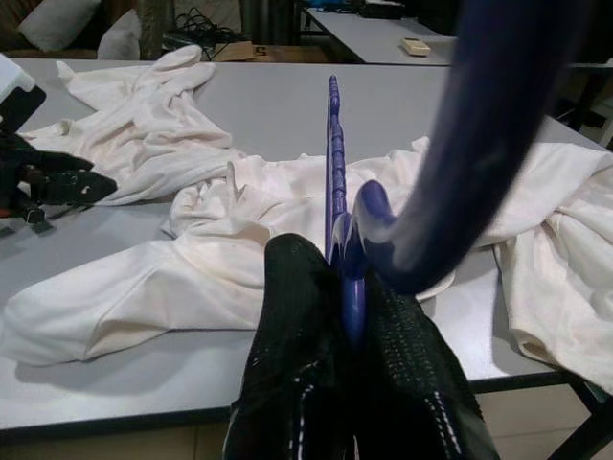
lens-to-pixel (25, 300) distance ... 215 millimetres
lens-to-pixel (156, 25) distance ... 1343 millimetres
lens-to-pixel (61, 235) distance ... 305 millimetres
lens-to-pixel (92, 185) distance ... 329 millimetres
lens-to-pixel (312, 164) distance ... 386 millimetres
